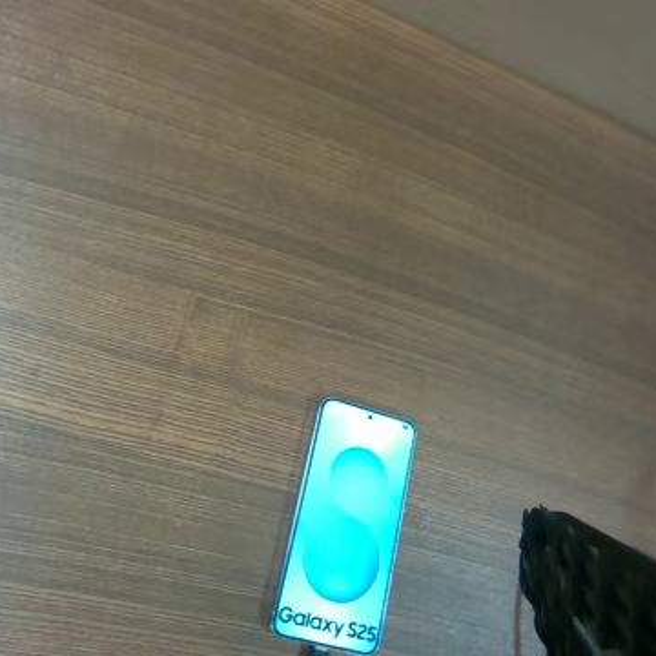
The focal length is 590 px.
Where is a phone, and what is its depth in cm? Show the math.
Pixel: (356, 481)
Endpoints: (295, 515), (397, 536)
Size in the image = sqrt((397 - 295)^2 + (536 - 515)^2) = 104 px
Actual size ≈ 6.9 cm
Distance = focal length * actual size / size in the image = 590 * 6.9 / 104 = 39.1 cm
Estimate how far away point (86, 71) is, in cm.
39.7
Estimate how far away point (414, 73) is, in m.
0.480
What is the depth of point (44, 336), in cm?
35.1
